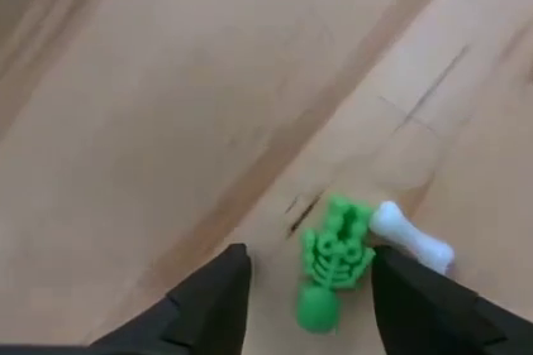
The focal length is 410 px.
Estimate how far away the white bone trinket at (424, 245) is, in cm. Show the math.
Actual size ~ 2.6 cm
Opposite edges: (373, 212), (452, 264)
Size in pixels = sqrt((452 - 373)**2 + (264 - 212)**2) = 95 px
Distance from the camera = focal length * actual size / size in pixels = 410 * 2.6 / 95 = 11.2 cm
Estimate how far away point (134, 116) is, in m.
0.104
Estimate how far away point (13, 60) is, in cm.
10.0
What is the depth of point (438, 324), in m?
0.069
